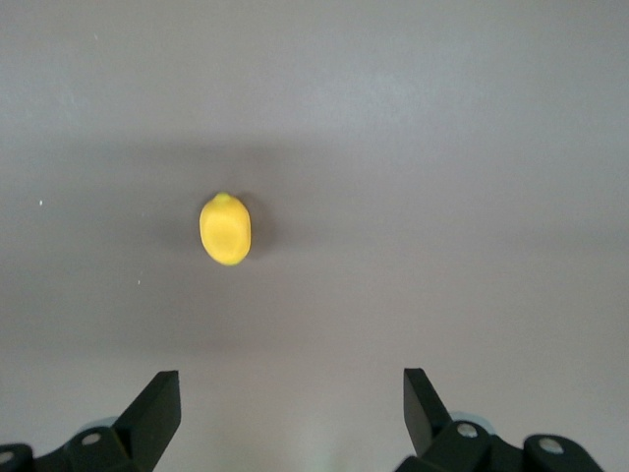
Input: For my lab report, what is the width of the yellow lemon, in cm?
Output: Maybe 5.9 cm.
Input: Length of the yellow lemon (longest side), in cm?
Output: It measures roughly 8.7 cm.
